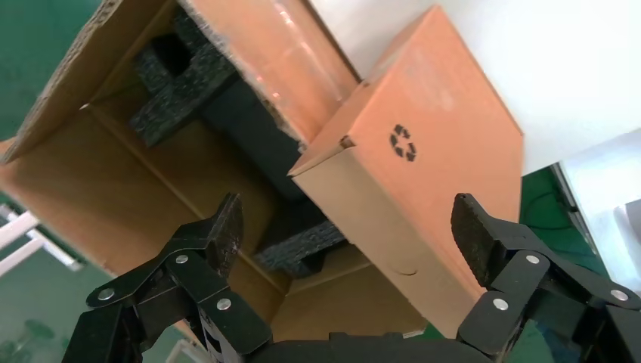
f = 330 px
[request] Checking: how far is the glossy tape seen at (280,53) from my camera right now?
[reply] Estimated at 0.238m.
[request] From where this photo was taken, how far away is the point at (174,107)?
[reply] That's 0.382m.
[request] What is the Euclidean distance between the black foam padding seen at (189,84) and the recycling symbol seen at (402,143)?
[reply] That's roughly 0.271m.
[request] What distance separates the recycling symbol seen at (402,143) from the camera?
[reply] Roughly 0.197m.
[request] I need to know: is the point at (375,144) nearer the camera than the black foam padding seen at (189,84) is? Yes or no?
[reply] yes
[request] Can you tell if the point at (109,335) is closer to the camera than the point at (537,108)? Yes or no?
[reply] yes
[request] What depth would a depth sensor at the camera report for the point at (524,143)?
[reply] It's roughly 0.375m from the lens.
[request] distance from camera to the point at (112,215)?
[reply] About 0.374m from the camera.
